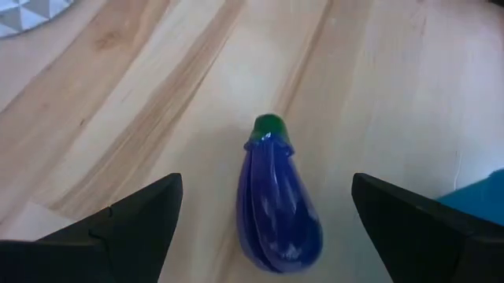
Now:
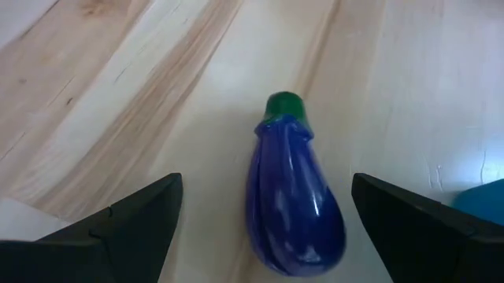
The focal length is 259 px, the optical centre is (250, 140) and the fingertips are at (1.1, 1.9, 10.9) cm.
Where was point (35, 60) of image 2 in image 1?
[56, 89]
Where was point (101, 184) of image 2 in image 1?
[105, 191]
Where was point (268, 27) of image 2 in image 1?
[257, 50]
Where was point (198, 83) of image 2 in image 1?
[192, 102]
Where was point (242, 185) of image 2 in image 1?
[234, 194]
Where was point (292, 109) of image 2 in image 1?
[276, 129]
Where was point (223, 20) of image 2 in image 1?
[215, 46]
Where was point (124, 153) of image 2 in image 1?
[126, 165]
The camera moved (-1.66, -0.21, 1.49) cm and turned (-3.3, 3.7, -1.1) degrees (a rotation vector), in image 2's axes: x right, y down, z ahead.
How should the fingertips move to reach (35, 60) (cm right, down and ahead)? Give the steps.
In image 1: (56, 89)
Lens distortion: small
With the camera's turn undone = (56, 89) rotated by (3.3, -3.7, 1.1) degrees = (27, 66)
Disparity in x = 27 - 35 = -8 px, too small to triangulate
Estimated depth ≈ 11.8 cm
Right of the camera ≈ -10.0 cm
Down from the camera ≈ -3.7 cm
Offset = (right, down, depth) - fingertips = (-10.0, -3.7, 11.8) - (1.1, 1.9, 10.9) = (-11.1, -5.6, 0.9) cm
Between the fingers? no
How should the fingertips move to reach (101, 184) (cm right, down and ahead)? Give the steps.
In image 1: (105, 191)
Lens distortion: small
With the camera's turn undone = (105, 191) rotated by (3.3, -3.7, 1.1) degrees = (83, 174)
Disparity in x = 83 - 101 = -18 px
Pixels from centre = 83 - 250 = -167 px
Depth = (focal length * move right - pixels from centre * move ahead) / disparity = (259 * (-1.66) - (-167) * 1.49) / (-18) = (-429.94 - (-248.83)) / (-18) = -181.11 / (-18) = 10.1 cm
Right of the camera = (x - centre x) * depth / focal length = (101 - 250) * 10.1 / 259 = -5.8 cm
Down from the camera = (y - centre y) * depth / focal length = (184 - 140) * 10.1 / 259 = 1.7 cm
Offset = (right, down, depth) - fingertips = (-5.8, 1.7, 10.1) - (1.1, 1.9, 10.9) = (-6.9, -0.2, -0.8) cm
Between the fingers? no
